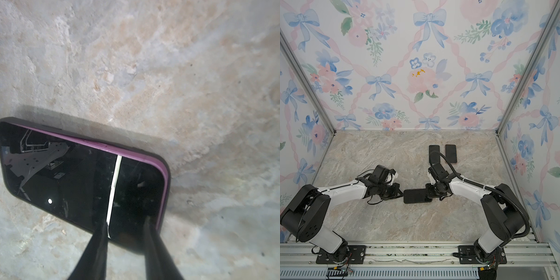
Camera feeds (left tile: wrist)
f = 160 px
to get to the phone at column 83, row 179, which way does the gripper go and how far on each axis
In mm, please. Left by 29mm, up by 13mm, forward by 28mm.
